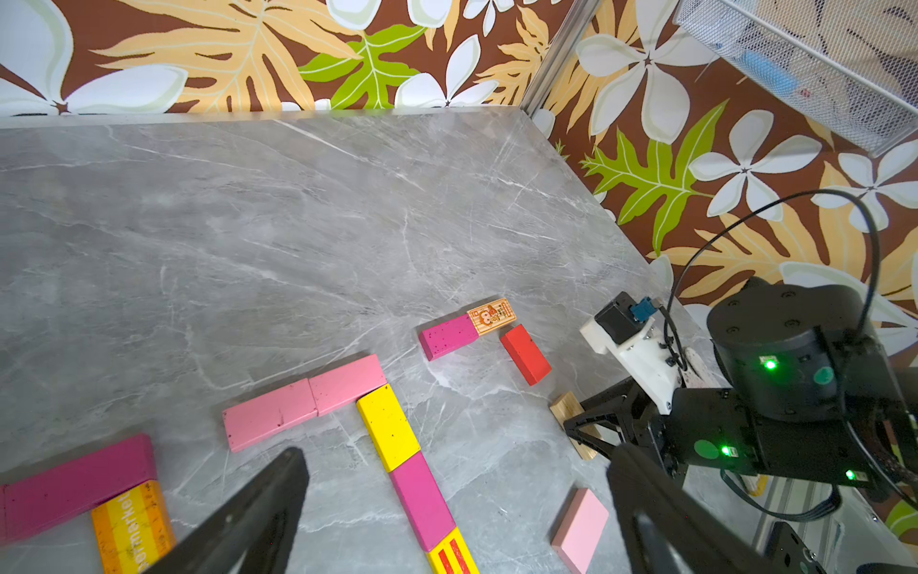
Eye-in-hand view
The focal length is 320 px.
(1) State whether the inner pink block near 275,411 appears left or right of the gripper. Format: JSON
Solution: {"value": "left"}
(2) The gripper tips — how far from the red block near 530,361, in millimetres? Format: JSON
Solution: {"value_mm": 283}
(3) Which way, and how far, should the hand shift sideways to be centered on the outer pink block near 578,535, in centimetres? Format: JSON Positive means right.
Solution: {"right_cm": 11.1}
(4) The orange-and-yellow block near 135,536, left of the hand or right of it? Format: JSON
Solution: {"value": "left"}
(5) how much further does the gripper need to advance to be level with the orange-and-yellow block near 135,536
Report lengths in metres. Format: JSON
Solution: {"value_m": 0.045}
